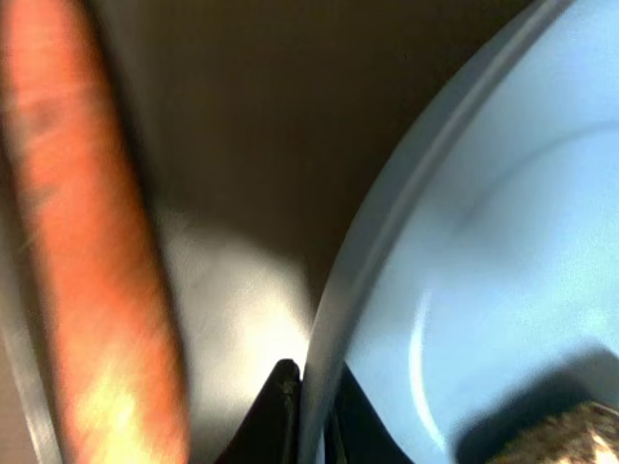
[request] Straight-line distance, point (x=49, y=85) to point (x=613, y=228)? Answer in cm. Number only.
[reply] 15.0
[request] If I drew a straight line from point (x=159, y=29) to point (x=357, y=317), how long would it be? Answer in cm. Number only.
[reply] 8.7
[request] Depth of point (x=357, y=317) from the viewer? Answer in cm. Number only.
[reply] 10.4
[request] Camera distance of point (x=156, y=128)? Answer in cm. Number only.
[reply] 11.0
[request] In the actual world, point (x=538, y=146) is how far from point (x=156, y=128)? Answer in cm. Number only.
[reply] 9.8
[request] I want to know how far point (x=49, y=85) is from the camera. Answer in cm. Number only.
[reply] 9.1
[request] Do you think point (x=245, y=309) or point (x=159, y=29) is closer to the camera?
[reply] point (x=159, y=29)
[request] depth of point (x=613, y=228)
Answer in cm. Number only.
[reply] 11.8
